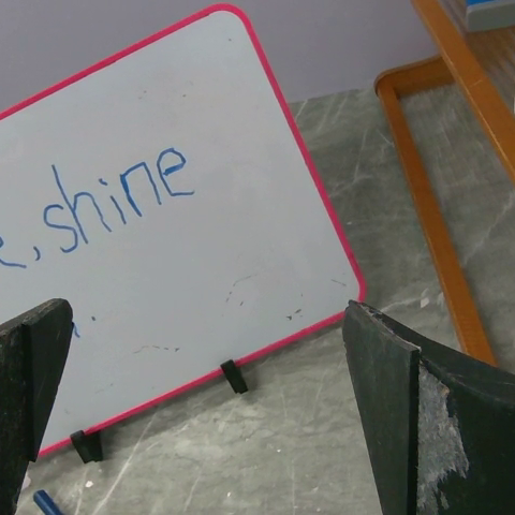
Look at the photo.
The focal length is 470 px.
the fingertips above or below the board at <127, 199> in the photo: below
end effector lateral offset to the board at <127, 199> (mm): 83 to the left
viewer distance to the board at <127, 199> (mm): 414
